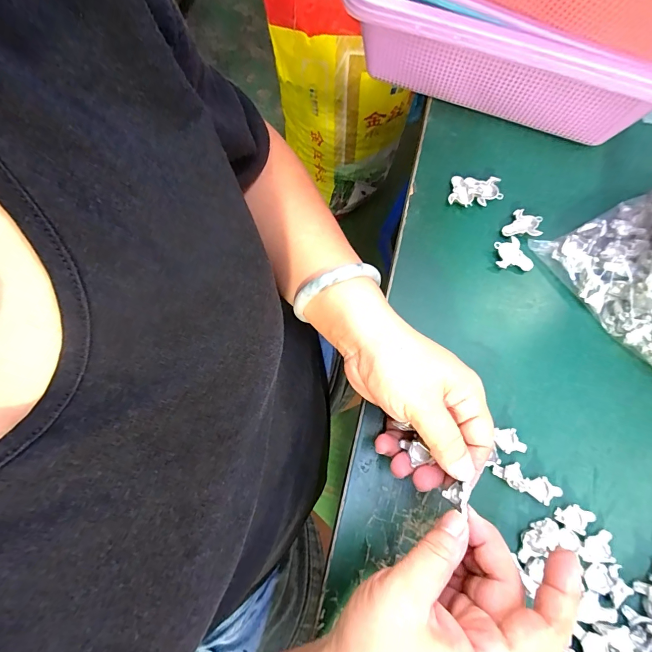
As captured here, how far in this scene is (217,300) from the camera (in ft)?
0.55

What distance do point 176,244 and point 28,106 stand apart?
0.206 ft

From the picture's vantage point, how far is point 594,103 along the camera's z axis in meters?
0.30

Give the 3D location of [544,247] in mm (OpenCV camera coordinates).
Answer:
(194, -70, 321)

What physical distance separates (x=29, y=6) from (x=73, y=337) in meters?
0.11

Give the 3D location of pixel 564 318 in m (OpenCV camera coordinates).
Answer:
(0.201, -0.007, 0.305)

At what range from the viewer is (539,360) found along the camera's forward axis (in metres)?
0.30

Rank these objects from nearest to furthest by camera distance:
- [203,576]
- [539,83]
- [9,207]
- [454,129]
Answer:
1. [9,207]
2. [203,576]
3. [539,83]
4. [454,129]

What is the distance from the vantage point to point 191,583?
159 mm

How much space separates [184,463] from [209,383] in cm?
3.5

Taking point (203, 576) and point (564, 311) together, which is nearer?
point (203, 576)

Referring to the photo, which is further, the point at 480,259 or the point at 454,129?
the point at 454,129

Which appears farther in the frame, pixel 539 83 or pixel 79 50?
pixel 539 83

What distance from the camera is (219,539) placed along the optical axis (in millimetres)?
177

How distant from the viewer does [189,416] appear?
160 millimetres

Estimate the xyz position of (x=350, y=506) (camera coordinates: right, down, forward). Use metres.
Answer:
(0.017, 0.128, 0.257)

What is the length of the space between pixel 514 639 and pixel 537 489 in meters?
0.12

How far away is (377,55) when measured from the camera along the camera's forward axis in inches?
13.28

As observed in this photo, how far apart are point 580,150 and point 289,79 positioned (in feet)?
2.09

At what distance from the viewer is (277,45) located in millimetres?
721

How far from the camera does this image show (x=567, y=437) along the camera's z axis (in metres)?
0.28

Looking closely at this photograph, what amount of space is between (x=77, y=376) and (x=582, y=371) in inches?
13.37

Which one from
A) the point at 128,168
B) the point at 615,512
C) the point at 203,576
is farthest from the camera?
the point at 615,512
